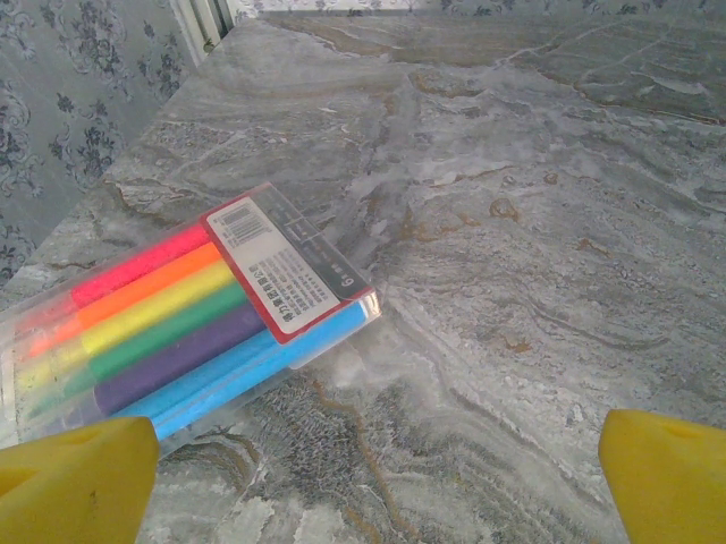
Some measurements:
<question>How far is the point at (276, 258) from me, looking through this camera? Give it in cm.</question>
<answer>approx. 18.0 cm</answer>
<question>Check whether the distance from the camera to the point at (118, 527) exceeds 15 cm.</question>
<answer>no</answer>
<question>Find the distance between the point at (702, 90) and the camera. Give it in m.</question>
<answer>approx. 0.261 m</answer>
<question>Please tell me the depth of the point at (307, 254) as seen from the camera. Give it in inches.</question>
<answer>approx. 7.0 in</answer>
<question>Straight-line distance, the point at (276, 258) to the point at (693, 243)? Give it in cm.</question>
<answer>approx. 17.9 cm</answer>
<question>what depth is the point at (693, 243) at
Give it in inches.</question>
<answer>approx. 7.5 in</answer>
